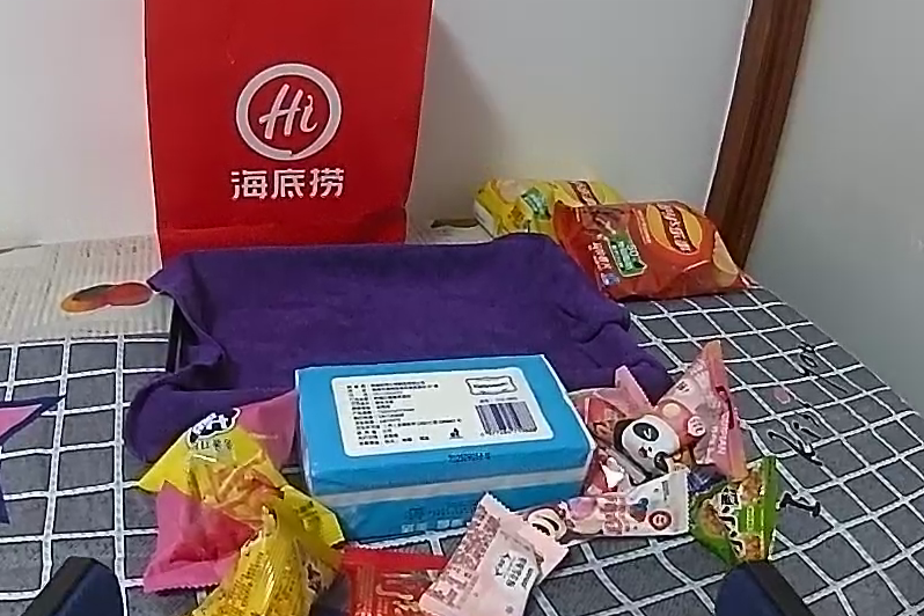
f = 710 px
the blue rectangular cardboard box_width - 0.098 meters
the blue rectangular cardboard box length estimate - 0.157 meters
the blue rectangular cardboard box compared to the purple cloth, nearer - the blue rectangular cardboard box
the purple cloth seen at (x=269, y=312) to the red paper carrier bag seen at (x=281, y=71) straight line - 0.194 meters
